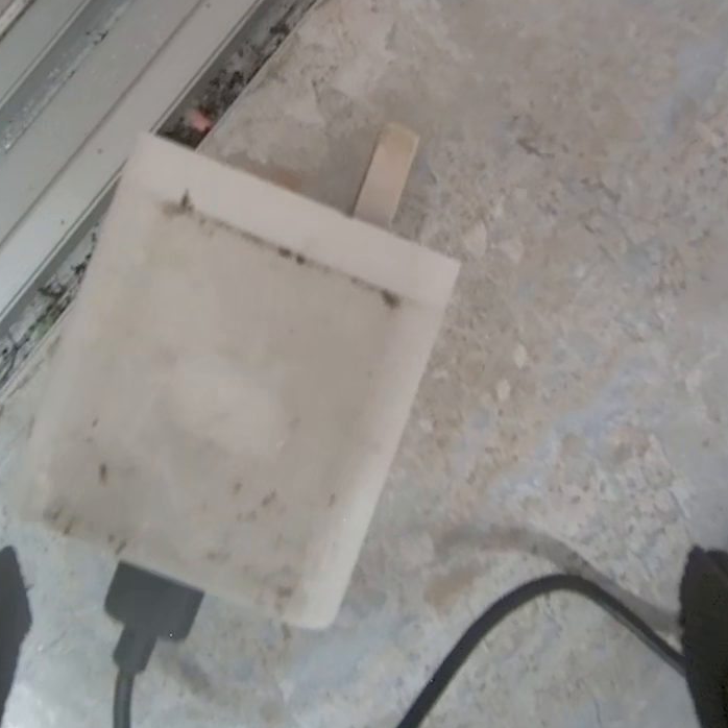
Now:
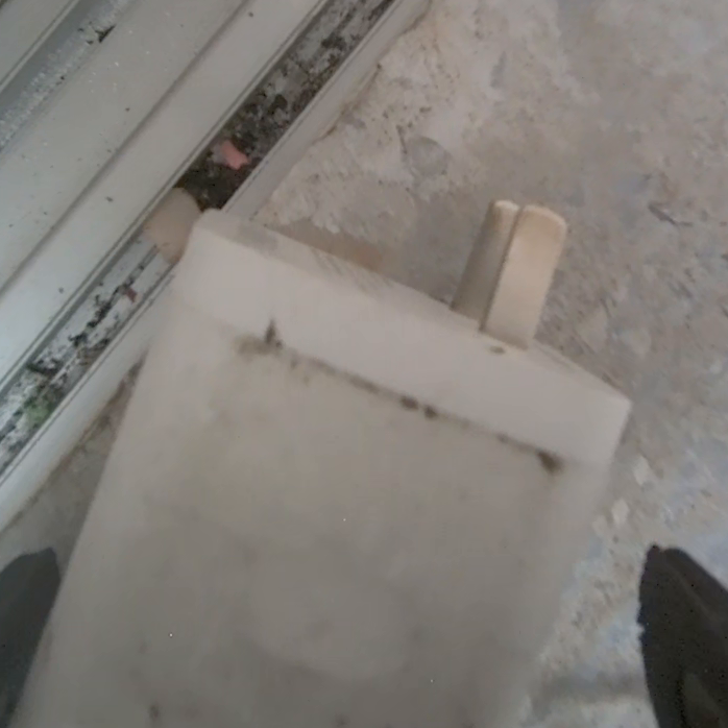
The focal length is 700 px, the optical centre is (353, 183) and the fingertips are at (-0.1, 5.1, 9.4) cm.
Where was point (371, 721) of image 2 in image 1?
[260, 486]
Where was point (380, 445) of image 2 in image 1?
[264, 282]
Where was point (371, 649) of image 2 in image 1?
[260, 432]
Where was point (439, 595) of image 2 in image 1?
[309, 395]
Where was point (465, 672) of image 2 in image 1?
[330, 455]
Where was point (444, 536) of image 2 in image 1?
[313, 351]
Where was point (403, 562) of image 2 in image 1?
[282, 369]
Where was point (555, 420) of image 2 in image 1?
[395, 269]
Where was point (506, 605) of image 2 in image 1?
[360, 405]
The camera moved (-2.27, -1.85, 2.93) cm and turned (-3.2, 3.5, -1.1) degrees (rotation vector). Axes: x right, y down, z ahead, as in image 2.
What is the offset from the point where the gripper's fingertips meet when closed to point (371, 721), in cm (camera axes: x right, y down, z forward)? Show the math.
Match in image 1: (260, 486)
Lens distortion: small
With the camera's turn undone = (260, 486) rotated by (3.2, -3.5, 1.1) degrees = (213, 441)
Shift in y = 441 - 721 = -280 px
Pixels from centre = 441 - 183 = 258 px
Depth = (focal length · move down - pixels from centre · move ahead) / shift = (700 · (-1.85) - 258 · 2.93) / (-280) = (-1295 - 755.94) / (-280) = -2050.94 / (-280) = 7.3 cm
Right of the camera ≈ 0.2 cm
Down from the camera ≈ 5.3 cm
From the fingertips = (right, down, depth) - fingertips = (0.2, 5.3, 7.3) - (-0.1, 5.1, 9.4) = (0.3, 0.2, -2.1) cm
Between the fingers? yes
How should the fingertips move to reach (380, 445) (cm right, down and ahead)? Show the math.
Match in image 1: (264, 282)
Lens distortion: small
With the camera's turn undone = (264, 282) rotated by (3.2, -3.5, 1.1) degrees = (219, 241)
Shift in y = 241 - 445 = -204 px
Pixels from centre = 241 - 183 = 58 px
Depth = (focal length · move down - pixels from centre · move ahead) / shift = (700 · (-1.85) - 58 · 2.93) / (-204) = (-1295 - 169.94) / (-204) = -1464.94 / (-204) = 7.2 cm
Right of the camera ≈ 0.3 cm
Down from the camera ≈ 2.5 cm
From the fingertips = (right, down, depth) - fingertips = (0.3, 2.5, 7.2) - (-0.1, 5.1, 9.4) = (0.4, -2.6, -2.2) cm
Between the fingers? no
